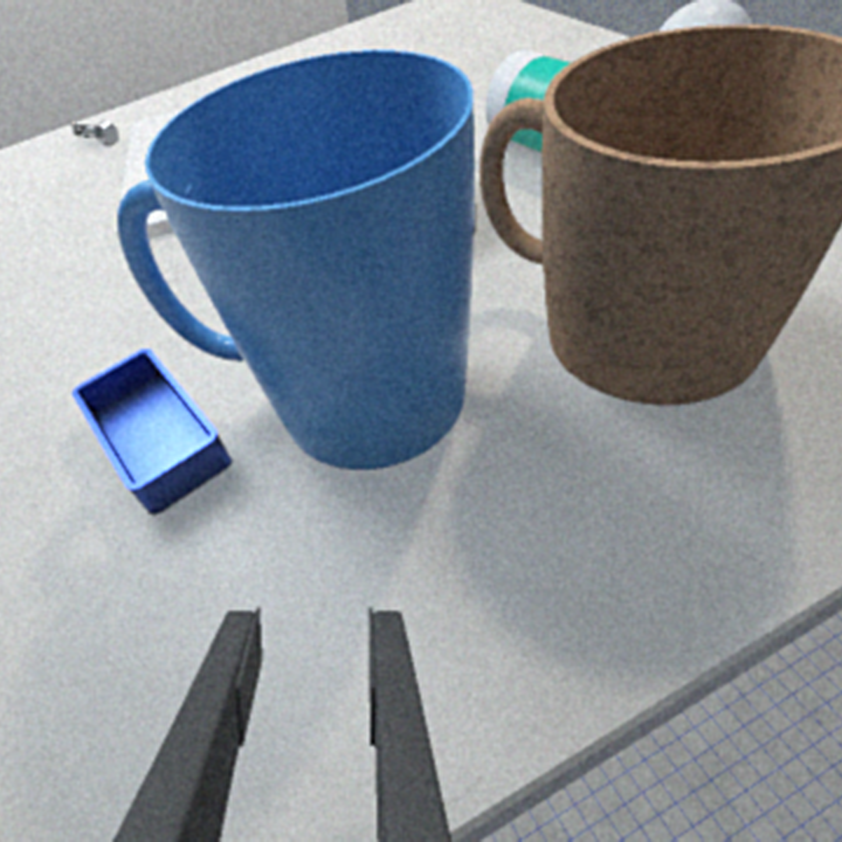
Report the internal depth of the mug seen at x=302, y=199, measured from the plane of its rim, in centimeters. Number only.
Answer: 11
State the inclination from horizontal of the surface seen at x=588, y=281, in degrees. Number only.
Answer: 87
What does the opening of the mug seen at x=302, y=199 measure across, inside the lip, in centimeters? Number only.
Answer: 9
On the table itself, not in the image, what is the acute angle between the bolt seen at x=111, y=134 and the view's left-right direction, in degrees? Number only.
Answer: 27
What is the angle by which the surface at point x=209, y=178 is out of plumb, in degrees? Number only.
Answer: 2
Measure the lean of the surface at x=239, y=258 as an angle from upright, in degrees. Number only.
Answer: 2
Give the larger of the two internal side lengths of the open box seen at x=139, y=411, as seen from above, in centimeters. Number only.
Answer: 7
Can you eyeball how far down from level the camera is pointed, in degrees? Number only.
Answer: 49
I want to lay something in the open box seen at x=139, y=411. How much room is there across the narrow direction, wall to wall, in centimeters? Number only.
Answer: 3
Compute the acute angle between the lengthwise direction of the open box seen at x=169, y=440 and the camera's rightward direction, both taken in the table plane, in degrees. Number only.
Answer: 50
